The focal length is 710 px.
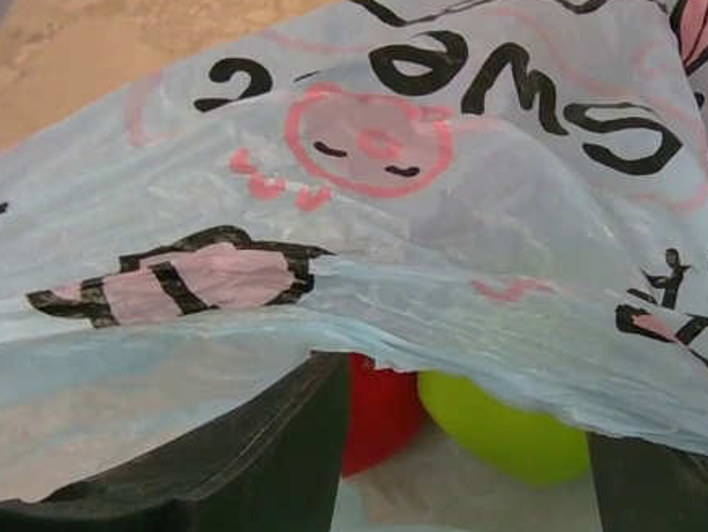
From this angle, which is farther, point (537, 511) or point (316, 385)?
point (537, 511)

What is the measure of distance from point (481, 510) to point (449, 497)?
0.014 metres

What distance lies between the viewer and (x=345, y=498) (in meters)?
0.300

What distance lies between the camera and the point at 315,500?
0.363 ft

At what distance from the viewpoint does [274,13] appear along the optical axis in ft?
1.398

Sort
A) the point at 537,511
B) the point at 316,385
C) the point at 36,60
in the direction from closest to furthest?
the point at 316,385 → the point at 537,511 → the point at 36,60

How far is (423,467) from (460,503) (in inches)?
0.85

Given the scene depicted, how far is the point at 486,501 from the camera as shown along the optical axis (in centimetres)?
26.8

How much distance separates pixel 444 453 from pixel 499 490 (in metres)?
0.028

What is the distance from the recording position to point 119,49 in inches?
19.45

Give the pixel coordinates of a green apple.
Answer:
(509, 435)

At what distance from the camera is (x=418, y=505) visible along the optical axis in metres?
0.283

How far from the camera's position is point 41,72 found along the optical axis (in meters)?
0.533

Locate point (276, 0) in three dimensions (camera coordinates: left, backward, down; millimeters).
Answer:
(45, -429, -159)

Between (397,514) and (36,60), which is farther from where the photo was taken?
(36,60)

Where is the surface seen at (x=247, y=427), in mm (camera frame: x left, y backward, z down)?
(14, -99, 22)

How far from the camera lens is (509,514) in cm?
26.2

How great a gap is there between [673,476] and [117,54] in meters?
0.486
